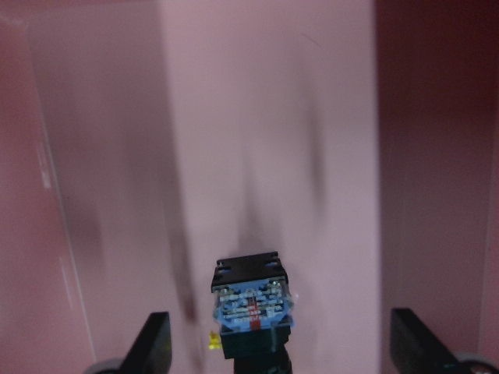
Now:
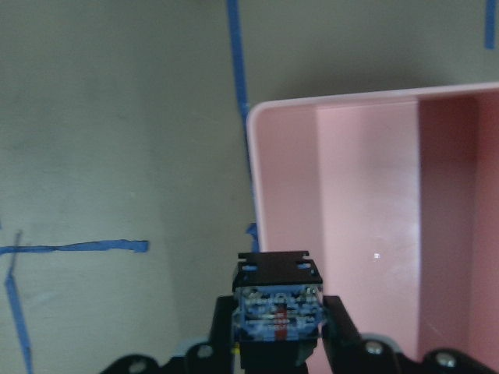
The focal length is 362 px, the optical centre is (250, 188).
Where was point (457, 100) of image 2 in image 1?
out of view
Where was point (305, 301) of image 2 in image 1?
moved
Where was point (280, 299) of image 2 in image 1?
moved
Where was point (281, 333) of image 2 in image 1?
moved
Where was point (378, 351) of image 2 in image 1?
on the gripper
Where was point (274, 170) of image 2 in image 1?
[77, 128]
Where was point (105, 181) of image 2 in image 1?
out of view
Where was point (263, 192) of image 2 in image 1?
[61, 172]
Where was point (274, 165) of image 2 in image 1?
[76, 118]
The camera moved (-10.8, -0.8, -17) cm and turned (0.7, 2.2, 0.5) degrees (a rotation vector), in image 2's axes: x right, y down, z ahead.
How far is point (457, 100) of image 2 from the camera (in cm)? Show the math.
In image 1: out of view, so can't triangulate
Depth by eye ≈ 33.7 cm
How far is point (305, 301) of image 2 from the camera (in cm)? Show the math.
In image 1: it moved, so can't triangulate
Depth by eye ≈ 13.6 cm
